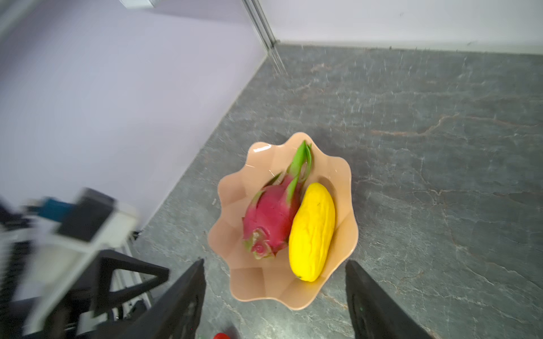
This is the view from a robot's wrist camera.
**Question:** gripper to the yellow fruit near (x=311, y=232): go left or go right?
**Answer:** right

**Question:** How far is the fruit bowl near (x=258, y=282) displaced sideways from the gripper fingers? No need to be exact.
**Answer:** left 20 millimeters

**Question:** Is the robot's tool lined up with the dragon fruit near (x=271, y=217), allowing 40 millimeters of error? Reply YES or NO.
**Answer:** NO

**Question:** The fruit bowl near (x=258, y=282) - up or down from the gripper's centerline in the wrist image?
**Answer:** down

**Question:** How far must the jaws travel forward to reach the level of the fruit bowl near (x=258, y=282)? No need to be exact.
**Answer:** 117 millimeters

**Question:** In gripper-forward terms, how far away is the dragon fruit near (x=271, y=217) from the tips? No need to be exact.
**Answer:** 151 millimeters

